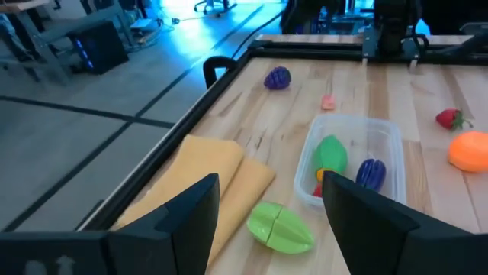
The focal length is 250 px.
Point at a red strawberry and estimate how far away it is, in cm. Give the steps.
Position in the image: (450, 118)
Opposite edges: (451, 109), (455, 129)
Size in the image = √((455 − 451)² + (129 − 109)²) = 20 px
True size ≈ 3.4 cm
Depth = focal length × true size ÷ size in the image = 250 × 3.4 ÷ 20 = 42.5 cm
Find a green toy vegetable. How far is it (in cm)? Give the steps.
Position in the image: (278, 228)
Opposite edges: (251, 211), (310, 248)
Size in the image = √((310 − 251)² + (248 − 211)²) = 70 px
True size ≈ 7.7 cm
Depth = focal length × true size ÷ size in the image = 250 × 7.7 ÷ 70 = 27.5 cm
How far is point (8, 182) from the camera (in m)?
1.693
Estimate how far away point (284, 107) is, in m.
0.517
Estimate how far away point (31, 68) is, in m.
3.192
